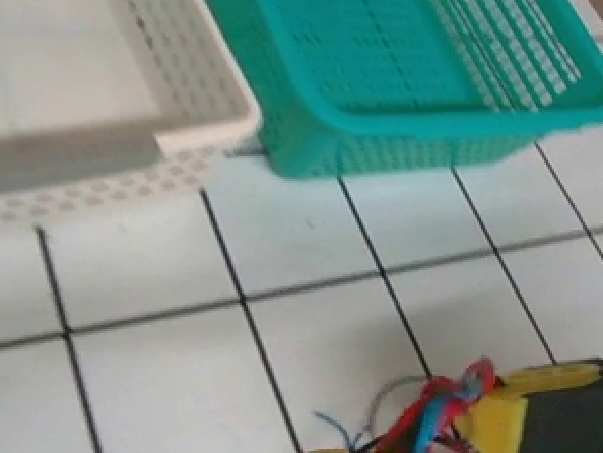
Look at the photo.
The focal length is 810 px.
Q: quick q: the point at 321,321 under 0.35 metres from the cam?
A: No
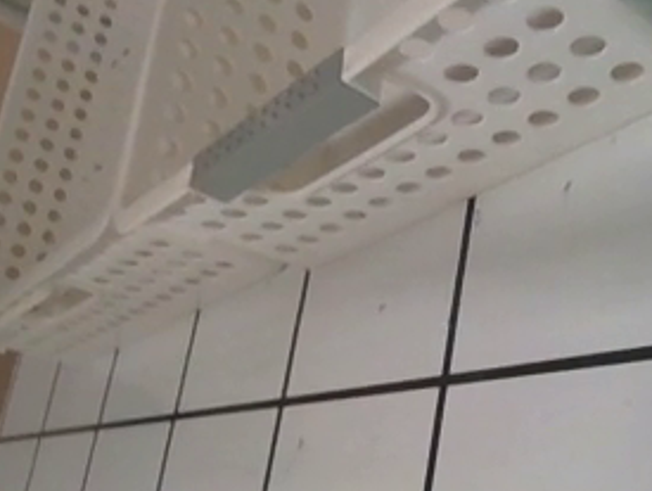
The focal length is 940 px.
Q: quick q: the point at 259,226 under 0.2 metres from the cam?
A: No
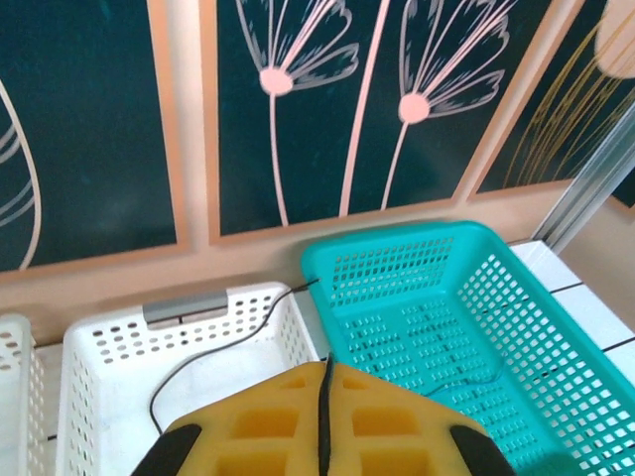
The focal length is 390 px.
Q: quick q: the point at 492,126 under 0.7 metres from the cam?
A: Yes
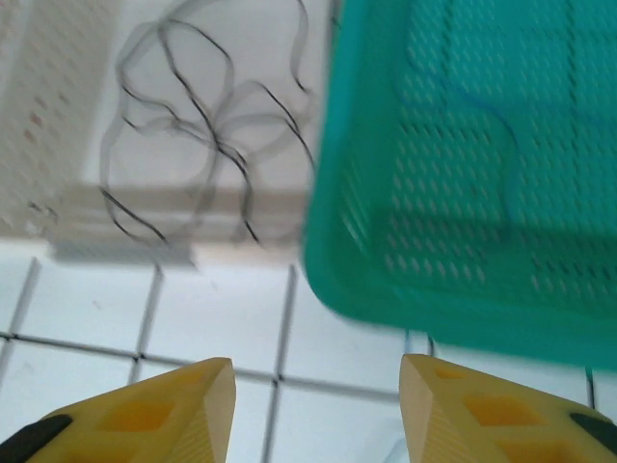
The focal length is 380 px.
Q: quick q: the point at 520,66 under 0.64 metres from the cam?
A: Yes
